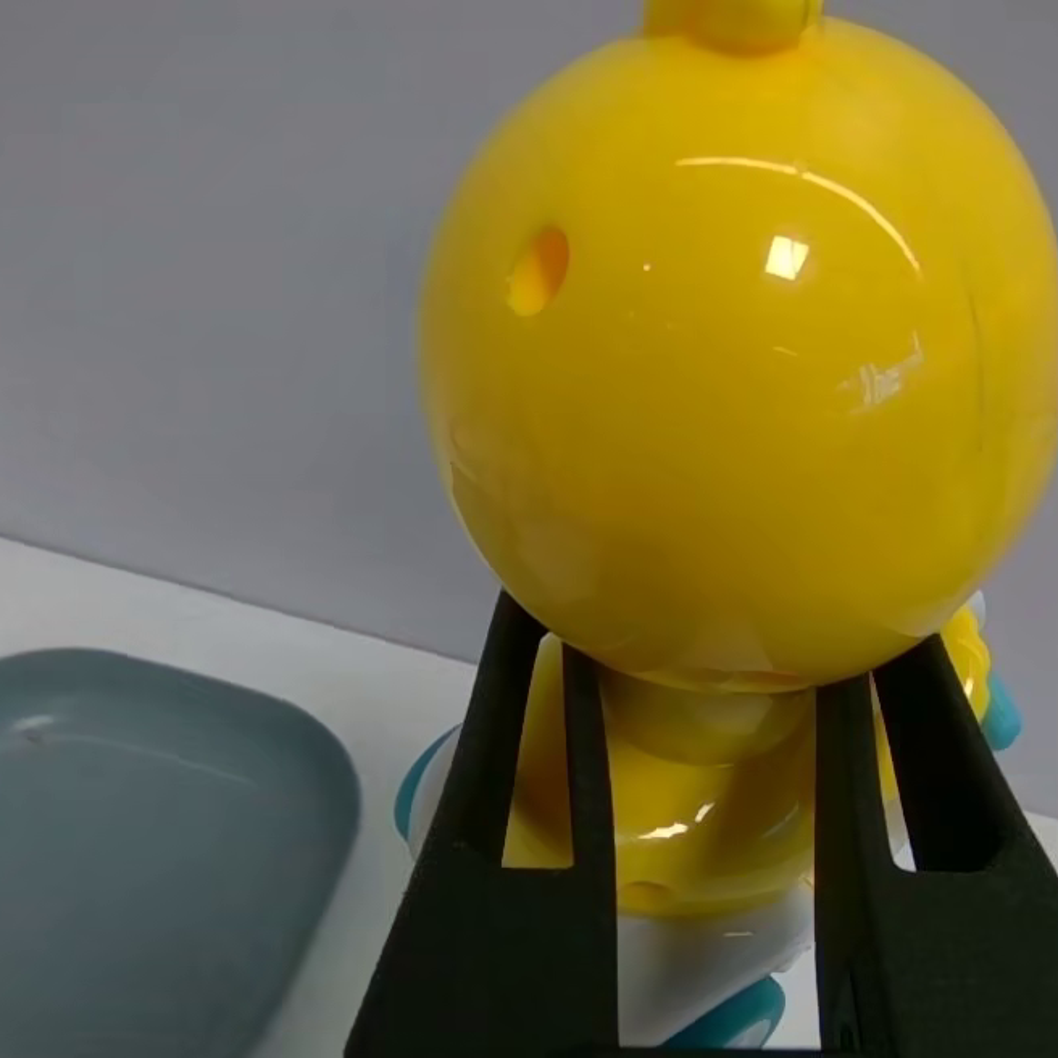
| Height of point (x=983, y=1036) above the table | 8.7in |
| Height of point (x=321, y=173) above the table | 6.8in |
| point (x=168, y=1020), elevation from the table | 0.0in |
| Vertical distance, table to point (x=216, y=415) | 3.3in |
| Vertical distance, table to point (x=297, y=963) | 0.0in |
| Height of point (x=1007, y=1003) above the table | 8.7in |
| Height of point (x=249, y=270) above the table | 5.4in |
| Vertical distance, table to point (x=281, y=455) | 3.0in |
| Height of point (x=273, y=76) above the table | 7.6in |
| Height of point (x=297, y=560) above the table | 1.2in |
